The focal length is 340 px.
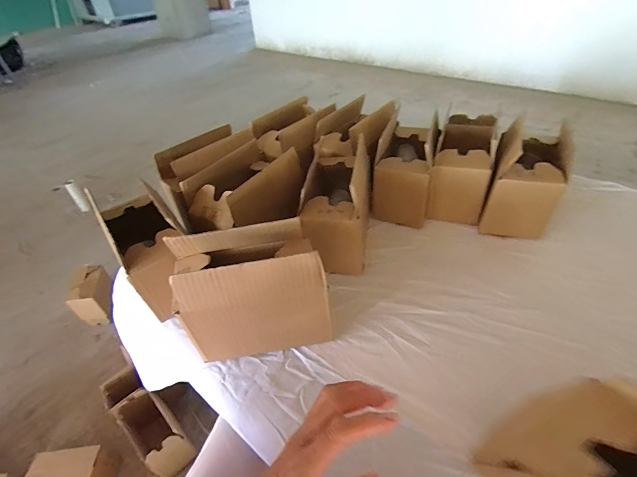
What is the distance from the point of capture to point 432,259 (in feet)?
1.839

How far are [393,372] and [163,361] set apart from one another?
715mm

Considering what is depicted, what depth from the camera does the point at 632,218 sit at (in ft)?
1.932

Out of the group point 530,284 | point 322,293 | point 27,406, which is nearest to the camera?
point 322,293

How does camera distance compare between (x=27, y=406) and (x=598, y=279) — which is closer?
(x=598, y=279)

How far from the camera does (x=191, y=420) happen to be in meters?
1.116

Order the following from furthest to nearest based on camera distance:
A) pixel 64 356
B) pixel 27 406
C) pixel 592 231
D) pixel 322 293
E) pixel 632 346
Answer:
pixel 64 356
pixel 27 406
pixel 592 231
pixel 632 346
pixel 322 293

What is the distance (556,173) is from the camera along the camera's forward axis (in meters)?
0.521

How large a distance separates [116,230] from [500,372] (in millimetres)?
579

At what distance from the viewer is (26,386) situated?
1.142 meters

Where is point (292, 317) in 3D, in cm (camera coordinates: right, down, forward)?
(-3.2, 9.6, 40.4)

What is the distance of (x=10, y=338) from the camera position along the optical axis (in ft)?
4.129

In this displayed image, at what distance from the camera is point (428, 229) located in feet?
2.031

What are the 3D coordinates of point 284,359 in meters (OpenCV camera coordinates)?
(-0.046, 0.164, 0.452)

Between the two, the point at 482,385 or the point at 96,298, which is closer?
the point at 482,385

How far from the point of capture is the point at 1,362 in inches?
46.68

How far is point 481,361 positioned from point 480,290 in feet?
0.391

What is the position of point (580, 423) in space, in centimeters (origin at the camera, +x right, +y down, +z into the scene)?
(17.5, 12.4, 22.4)

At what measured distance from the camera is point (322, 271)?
0.372m

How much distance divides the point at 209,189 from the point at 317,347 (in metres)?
0.279

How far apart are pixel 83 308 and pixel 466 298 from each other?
1.351 m

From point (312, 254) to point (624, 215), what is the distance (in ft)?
1.979

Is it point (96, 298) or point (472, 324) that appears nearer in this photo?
point (472, 324)
